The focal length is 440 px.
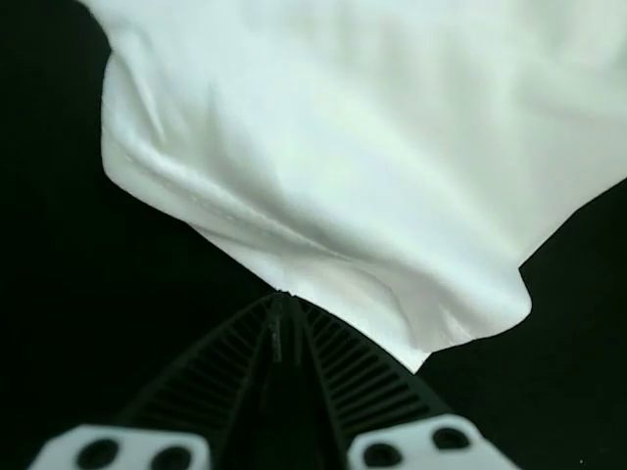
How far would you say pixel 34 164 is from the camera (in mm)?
127

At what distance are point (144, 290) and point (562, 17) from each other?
0.473 ft

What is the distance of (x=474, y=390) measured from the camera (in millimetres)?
153

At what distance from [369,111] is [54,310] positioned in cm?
11.7

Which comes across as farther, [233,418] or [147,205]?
[147,205]

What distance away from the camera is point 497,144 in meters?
0.135

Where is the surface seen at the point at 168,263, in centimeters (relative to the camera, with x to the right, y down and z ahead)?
(-4.8, 0.9, 13.7)

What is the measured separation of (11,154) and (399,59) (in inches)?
4.52

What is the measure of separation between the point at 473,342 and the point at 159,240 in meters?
0.106

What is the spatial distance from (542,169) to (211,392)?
0.112 metres

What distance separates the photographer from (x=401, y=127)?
0.137 m

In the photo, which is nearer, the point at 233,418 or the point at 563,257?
the point at 233,418

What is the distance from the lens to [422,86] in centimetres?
13.3

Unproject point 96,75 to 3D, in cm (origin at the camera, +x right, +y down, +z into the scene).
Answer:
(-6.2, -4.4, 12.1)

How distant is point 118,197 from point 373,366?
0.088 meters

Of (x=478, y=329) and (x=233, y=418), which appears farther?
(x=478, y=329)

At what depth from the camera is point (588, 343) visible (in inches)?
5.84

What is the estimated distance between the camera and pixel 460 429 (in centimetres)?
8.0

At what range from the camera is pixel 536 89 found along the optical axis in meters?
0.127

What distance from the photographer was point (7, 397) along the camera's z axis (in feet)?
0.492

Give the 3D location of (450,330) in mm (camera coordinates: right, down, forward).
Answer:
(41, 31, 144)
